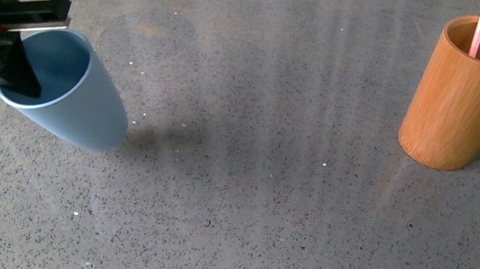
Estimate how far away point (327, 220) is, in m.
0.344
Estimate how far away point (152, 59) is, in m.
0.500
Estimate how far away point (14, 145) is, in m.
0.399
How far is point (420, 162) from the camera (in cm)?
38.9
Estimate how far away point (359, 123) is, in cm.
43.0
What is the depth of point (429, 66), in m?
0.331
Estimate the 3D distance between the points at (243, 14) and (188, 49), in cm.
12.4
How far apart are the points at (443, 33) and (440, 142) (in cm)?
10.7
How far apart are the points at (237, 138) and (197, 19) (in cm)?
26.5
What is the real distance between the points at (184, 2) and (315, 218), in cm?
45.4
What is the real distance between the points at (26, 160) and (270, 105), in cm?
28.1
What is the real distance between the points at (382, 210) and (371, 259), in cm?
5.6
